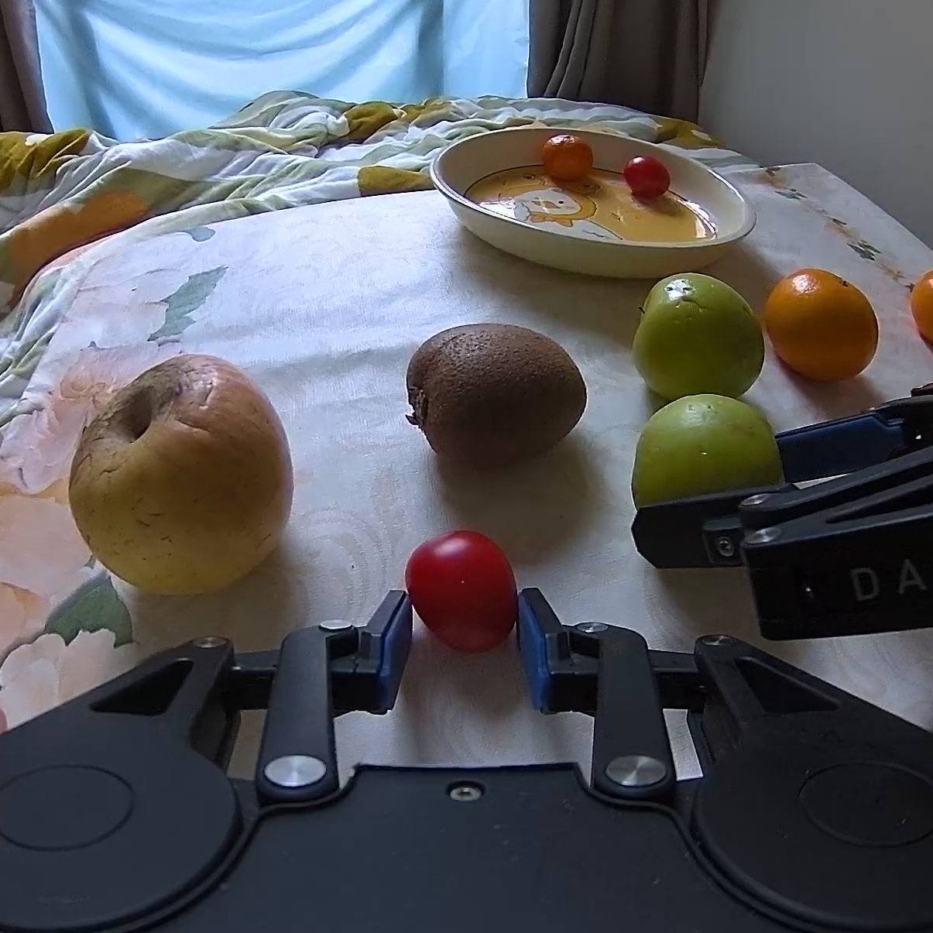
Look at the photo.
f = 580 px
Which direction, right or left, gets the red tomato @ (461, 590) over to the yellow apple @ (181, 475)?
left
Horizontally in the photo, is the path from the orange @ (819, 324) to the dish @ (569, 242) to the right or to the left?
left
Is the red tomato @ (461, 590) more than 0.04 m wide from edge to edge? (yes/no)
No.
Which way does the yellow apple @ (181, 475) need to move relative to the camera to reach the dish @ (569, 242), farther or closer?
farther
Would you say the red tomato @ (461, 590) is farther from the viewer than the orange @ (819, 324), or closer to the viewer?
closer
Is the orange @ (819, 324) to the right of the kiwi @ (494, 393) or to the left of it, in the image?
right
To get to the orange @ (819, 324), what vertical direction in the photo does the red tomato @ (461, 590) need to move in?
up
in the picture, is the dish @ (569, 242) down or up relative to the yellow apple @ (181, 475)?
up
